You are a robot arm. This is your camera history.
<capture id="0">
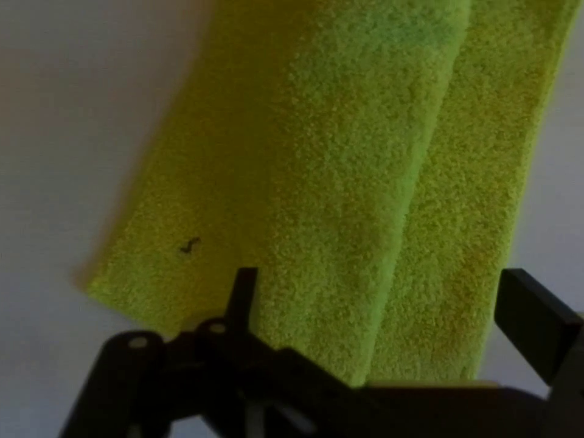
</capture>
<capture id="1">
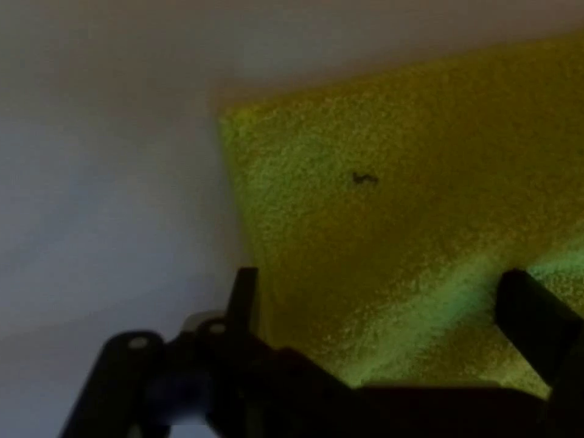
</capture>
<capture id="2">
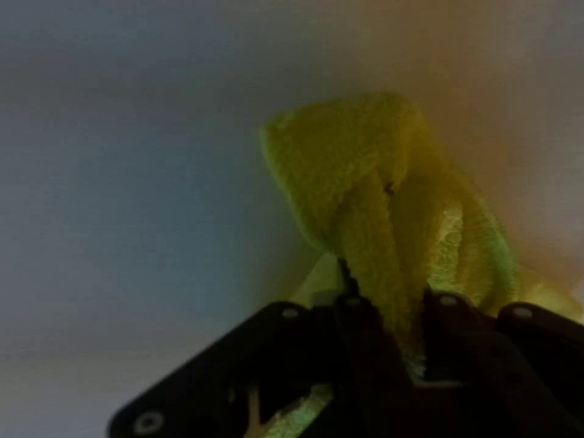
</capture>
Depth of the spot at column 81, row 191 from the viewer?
17.0 centimetres.
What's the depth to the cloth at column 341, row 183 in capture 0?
17.3 centimetres.
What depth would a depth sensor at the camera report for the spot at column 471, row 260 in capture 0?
19.7 centimetres.
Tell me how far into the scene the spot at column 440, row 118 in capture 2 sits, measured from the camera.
21.9 centimetres.
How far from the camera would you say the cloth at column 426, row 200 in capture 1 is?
15.3 centimetres.
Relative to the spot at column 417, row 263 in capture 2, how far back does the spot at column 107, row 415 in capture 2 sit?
6.5 centimetres.
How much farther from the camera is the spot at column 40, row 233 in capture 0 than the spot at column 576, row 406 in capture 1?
12.2 centimetres.
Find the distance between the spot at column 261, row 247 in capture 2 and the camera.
20.8 centimetres.
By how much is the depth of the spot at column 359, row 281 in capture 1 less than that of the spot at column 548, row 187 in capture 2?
11.8 centimetres.
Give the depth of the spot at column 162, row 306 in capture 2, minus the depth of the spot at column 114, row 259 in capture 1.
4.0 centimetres.
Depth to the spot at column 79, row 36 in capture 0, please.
18.8 centimetres.
